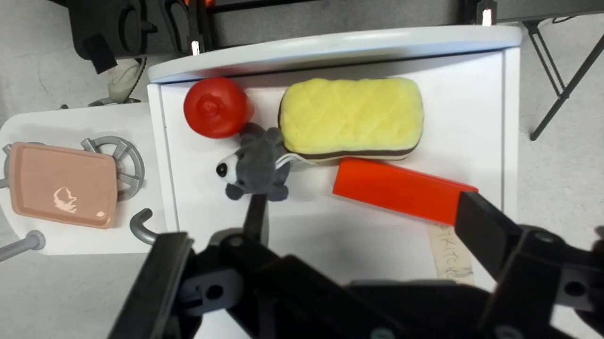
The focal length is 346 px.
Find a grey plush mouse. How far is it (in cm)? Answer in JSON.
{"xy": [258, 162], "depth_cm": 20.5}
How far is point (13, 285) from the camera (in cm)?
128.8
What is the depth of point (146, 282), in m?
0.094
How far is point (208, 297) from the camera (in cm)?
11.4
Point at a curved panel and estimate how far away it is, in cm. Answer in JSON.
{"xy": [340, 46], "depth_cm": 18.9}
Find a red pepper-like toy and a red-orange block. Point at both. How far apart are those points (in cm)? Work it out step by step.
Red pepper-like toy: pixel (215, 108), depth ≈ 20.7 cm
Red-orange block: pixel (401, 188), depth ≈ 23.3 cm
Difference in the image plane ≈ 12.9 cm
Depth difference = 23.3 - 20.7 = 2.6 cm
Distance = sqrt(difference in the image plane^2 + depth difference^2) = sqrt(12.9^2 + 2.6^2) = 13.2 cm
